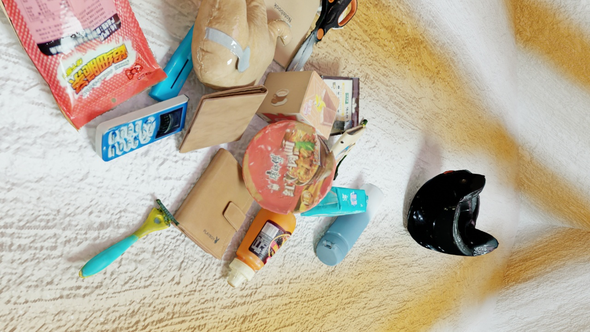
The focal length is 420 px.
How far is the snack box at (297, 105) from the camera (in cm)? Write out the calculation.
Opposite edges: (263, 84), (338, 107)
Real size parallel to the image plane ~ 12.9 cm
Apparent size = sqrt((338 - 263)**2 + (107 - 84)**2) = 78 px
Depth = focal length * real size / apparent size = 420 * 12.9 / 78 = 69.5 cm
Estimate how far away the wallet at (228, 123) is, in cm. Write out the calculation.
Opposite edges: (179, 151), (266, 87)
Real size parallel to the image plane ~ 14.7 cm
Apparent size = sqrt((266 - 179)**2 + (151 - 87)**2) = 108 px
Depth = focal length * real size / apparent size = 420 * 14.7 / 108 = 57.2 cm
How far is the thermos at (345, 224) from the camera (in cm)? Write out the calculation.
Opposite edges: (377, 187), (321, 262)
Real size parallel to the image plane ~ 20.3 cm
Apparent size = sqrt((377 - 321)**2 + (262 - 187)**2) = 94 px
Depth = focal length * real size / apparent size = 420 * 20.3 / 94 = 90.7 cm
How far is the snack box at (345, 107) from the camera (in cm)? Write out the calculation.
Opposite edges: (332, 76), (341, 134)
Real size parallel to the image plane ~ 11.4 cm
Apparent size = sqrt((341 - 332)**2 + (134 - 76)**2) = 59 px
Depth = focal length * real size / apparent size = 420 * 11.4 / 59 = 81.2 cm
